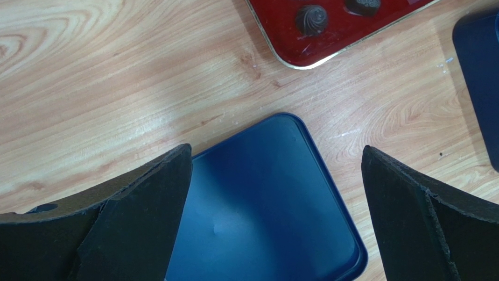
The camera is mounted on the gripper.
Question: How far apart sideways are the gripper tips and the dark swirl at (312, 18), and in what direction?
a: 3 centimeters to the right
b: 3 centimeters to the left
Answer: a

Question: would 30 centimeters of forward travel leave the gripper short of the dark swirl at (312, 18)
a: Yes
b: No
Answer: b

